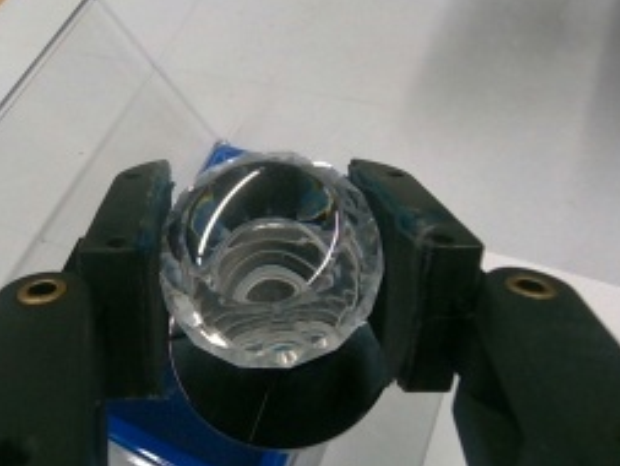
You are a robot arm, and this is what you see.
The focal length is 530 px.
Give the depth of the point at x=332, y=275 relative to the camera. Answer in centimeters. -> 9.2
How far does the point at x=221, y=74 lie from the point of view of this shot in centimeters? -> 28.8
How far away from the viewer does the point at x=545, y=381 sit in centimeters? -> 6.4
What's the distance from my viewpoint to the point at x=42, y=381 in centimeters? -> 5.7
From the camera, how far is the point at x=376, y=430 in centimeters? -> 19.1
